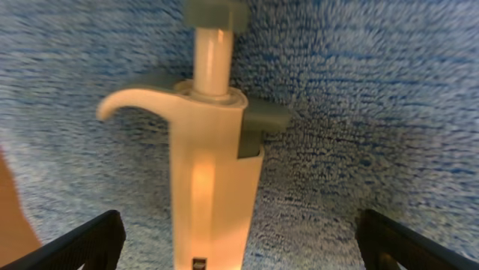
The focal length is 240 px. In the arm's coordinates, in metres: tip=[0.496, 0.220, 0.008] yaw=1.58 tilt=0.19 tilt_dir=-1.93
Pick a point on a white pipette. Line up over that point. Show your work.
White pipette: pixel (213, 188)
Going straight down, the gripper lands at: (234, 225)
Error right in the image ≈ -0.003 m
Error up in the image ≈ 0.026 m
Image right, in the arm's axes = (cos(yaw), sin(yaw)) = (cos(1.58), sin(1.58)) = (-0.009, 1.000)
Image up, in the arm's axes = (-sin(yaw), cos(yaw)) = (-1.000, -0.009)
Move = error right × image right + error up × image up = -0.003 × (-0.009, 1.000) + 0.026 × (-1.000, -0.009) = (-0.026, -0.003) m
Goal = tip + move = (0.496, 0.220) + (-0.026, -0.003) = (0.470, 0.217) m
Length of the move = √((-0.026)² + (-0.003)²) = 0.026 m
Lined up already (within 0.02 m)? 0.026 ≥ 0.02, so no
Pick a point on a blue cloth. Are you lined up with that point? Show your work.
Blue cloth: pixel (374, 112)
Going straight down, the gripper lands at: (234, 225)
Error right in the image ≈ 0.045 m
Error up in the image ≈ 0.046 m
Image right, in the arm's axes = (cos(yaw), sin(yaw)) = (cos(1.58), sin(1.58)) = (-0.009, 1.000)
Image up, in the arm's axes = (-sin(yaw), cos(yaw)) = (-1.000, -0.009)
Move = error right × image right + error up × image up = 0.045 × (-0.009, 1.000) + 0.046 × (-1.000, -0.009) = (-0.046, 0.045) m
Goal = tip + move = (0.496, 0.220) + (-0.046, 0.045) = (0.450, 0.265) m
Length of the move = √((-0.046)² + 0.045²) = 0.064 m
Lined up (within 0.02 m)? 0.064 ≥ 0.02, so no
